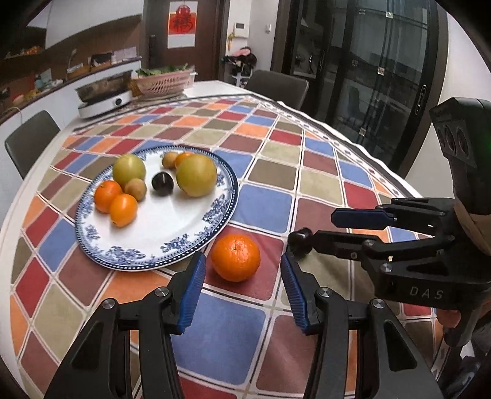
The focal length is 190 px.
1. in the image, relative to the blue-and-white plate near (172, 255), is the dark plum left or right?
Right.
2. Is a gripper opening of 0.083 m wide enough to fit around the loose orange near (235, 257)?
Yep.
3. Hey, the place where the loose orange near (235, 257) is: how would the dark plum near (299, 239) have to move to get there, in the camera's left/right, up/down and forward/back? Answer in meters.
Left by 0.057 m; down by 0.008 m; back by 0.028 m.
